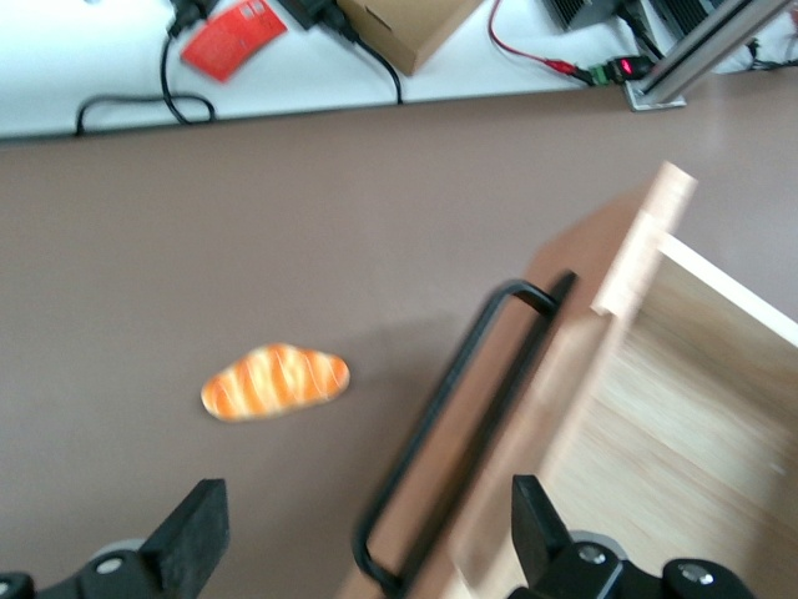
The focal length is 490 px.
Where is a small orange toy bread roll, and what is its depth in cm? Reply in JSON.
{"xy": [278, 379], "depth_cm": 44.5}
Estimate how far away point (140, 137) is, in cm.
49.9
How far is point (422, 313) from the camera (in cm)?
51.6
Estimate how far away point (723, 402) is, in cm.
33.7
